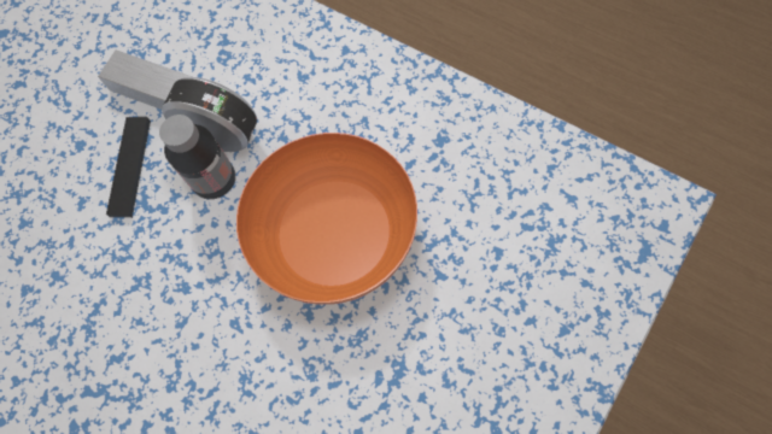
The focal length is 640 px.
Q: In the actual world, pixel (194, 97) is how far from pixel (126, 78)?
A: roughly 0.13 metres
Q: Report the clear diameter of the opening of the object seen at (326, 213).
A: roughly 0.16 metres
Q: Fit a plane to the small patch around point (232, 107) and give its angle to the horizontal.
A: roughly 49 deg
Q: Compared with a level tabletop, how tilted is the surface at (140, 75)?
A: roughly 0 deg
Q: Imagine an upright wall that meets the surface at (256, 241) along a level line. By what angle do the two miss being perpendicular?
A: roughly 58 deg
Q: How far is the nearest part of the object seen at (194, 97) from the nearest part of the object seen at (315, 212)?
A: roughly 0.04 metres
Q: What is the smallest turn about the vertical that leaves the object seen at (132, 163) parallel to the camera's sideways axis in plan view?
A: roughly 88 deg
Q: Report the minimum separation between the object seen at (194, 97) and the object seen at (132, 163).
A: roughly 0.04 metres
